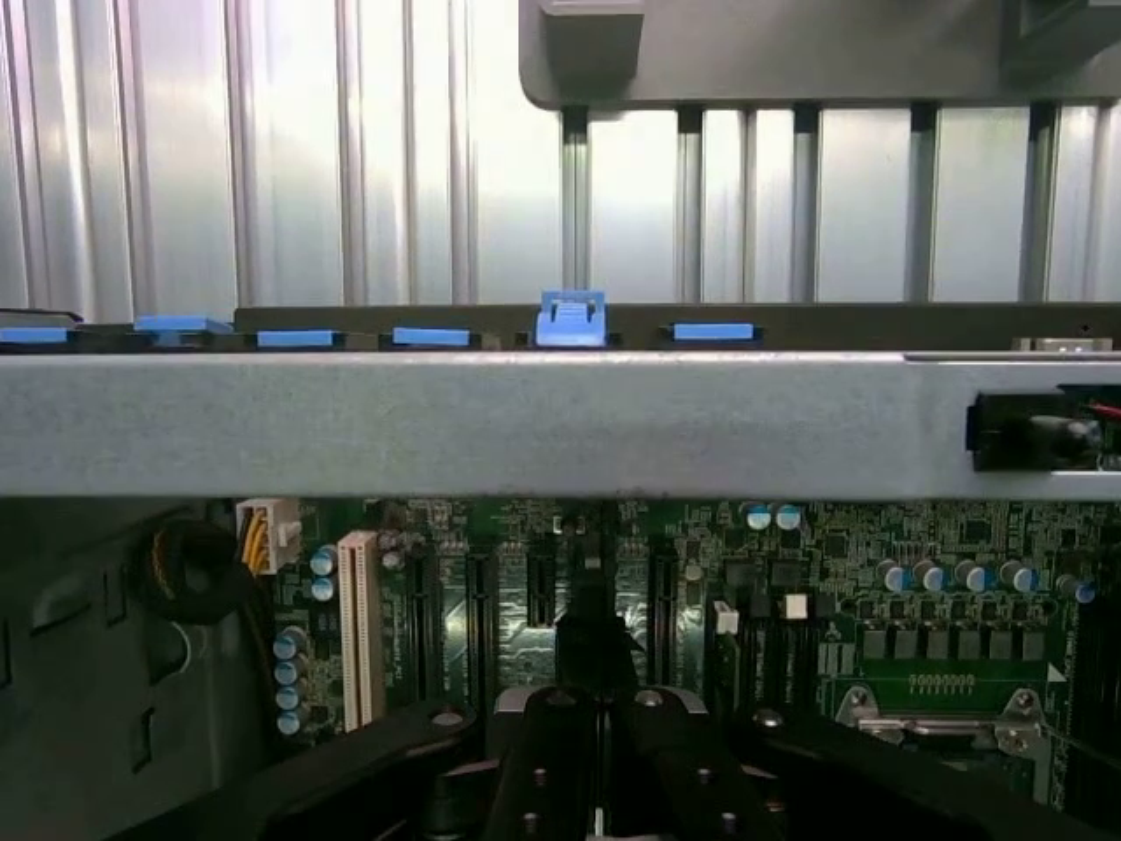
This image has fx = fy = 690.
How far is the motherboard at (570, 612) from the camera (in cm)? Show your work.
Physical span ≈ 27.4 cm
Opposite edges: (273, 588), (1076, 655)
Span in the image = √((1076 − 273)² + (655 − 588)²) = 806 px
Depth = focal length × physical span ÷ span in the image = 690 × 27.4 ÷ 806 = 23.5 cm
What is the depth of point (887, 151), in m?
0.23
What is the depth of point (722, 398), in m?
0.08
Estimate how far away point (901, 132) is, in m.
0.23
